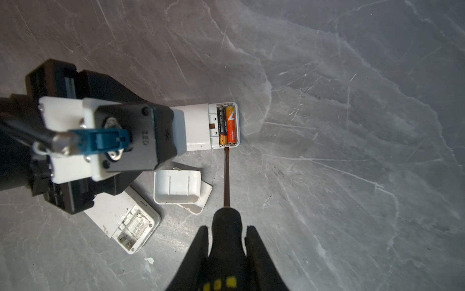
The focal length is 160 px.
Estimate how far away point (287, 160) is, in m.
0.206
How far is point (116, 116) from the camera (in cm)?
7.8
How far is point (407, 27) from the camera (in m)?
0.202
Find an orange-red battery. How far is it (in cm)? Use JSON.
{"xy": [230, 109], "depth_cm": 20.2}
